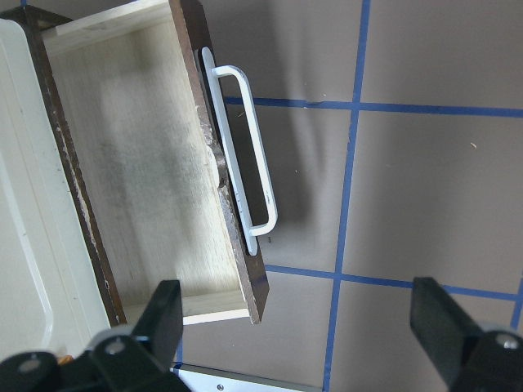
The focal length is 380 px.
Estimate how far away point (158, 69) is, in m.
0.394
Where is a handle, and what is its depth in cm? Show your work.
Location: (215, 73)
Endpoints: (224, 65), (263, 233)
Apparent size = sqrt((263 - 224)^2 + (233 - 65)^2) = 172 px
True size: about 16.2 cm
Distance = focal length * true size / apparent size = 380 * 16.2 / 172 = 35.8 cm
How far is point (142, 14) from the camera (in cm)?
34.8
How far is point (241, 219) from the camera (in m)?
0.365
